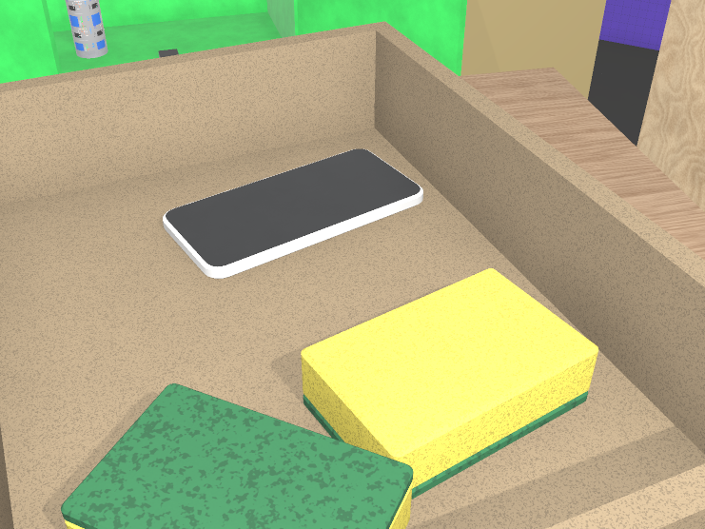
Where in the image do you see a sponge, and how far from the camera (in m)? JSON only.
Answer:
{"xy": [448, 377], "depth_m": 0.340}

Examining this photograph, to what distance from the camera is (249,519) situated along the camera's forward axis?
0.940 ft

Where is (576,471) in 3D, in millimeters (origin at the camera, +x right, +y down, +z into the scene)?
(93, 86, 343)

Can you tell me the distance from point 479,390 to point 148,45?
60.64 inches

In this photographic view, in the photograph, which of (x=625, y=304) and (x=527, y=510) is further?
(x=625, y=304)

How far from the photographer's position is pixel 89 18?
160.8cm

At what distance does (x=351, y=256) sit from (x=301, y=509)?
0.199 meters

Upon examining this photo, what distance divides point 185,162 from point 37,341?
0.180 meters

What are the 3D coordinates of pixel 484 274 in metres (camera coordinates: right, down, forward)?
(0.064, 0.005, 0.397)

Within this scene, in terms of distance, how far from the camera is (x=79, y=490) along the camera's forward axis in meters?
0.296

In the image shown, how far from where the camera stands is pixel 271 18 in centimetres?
182.9

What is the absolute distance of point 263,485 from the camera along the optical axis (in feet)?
0.978

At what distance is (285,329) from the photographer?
16.32 inches

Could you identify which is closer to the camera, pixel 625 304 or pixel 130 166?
pixel 625 304

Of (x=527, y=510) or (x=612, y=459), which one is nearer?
(x=527, y=510)

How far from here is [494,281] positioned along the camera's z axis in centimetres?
39.3

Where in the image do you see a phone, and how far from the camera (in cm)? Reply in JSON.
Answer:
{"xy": [289, 211], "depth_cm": 48.8}

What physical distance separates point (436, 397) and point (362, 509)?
61 millimetres

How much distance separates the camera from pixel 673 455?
35.0cm
